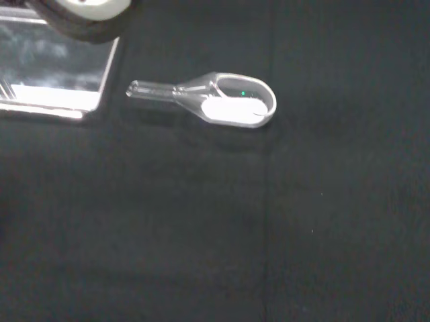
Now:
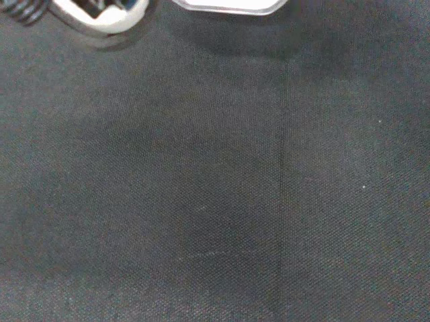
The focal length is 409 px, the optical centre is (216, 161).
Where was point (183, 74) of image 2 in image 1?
[207, 156]
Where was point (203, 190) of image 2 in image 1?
[222, 229]
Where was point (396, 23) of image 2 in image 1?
[338, 127]
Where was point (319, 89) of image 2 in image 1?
[291, 168]
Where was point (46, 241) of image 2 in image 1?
[128, 259]
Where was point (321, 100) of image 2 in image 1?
[292, 175]
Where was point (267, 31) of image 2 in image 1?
[258, 130]
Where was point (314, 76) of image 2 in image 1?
[288, 159]
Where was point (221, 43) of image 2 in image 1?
[230, 137]
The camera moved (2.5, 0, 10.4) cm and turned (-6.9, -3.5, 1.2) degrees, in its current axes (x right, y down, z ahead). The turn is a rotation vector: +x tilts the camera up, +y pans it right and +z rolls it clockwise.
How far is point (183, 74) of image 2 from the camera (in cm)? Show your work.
Match in image 1: (207, 156)
Lens distortion: small
With the camera's turn undone = (207, 156) rotated by (6.9, 3.5, -1.2) degrees = (231, 106)
Parallax in x = 231 - 183 = 48 px
Pixels from centre = 231 - 216 = 15 px
Depth = (focal length * move right - pixels from centre * move ahead) / parallax = (409 * 2.5 - 15 * 10.4) / 48 = (1022.5 - 156) / 48 = 866.5 / 48 = 18.1 cm
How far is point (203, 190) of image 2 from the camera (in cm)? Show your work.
Match in image 1: (222, 229)
Lens distortion: small
With the camera's turn undone = (222, 229) rotated by (6.9, 3.5, -1.2) degrees = (248, 179)
Parallax in x = 248 - 203 = 45 px
Pixels from centre = 248 - 216 = 32 px
Depth = (focal length * move right - pixels from centre * move ahead) / parallax = (409 * 2.5 - 32 * 10.4) / 45 = (1022.5 - 332.8) / 45 = 689.7 / 45 = 15.3 cm
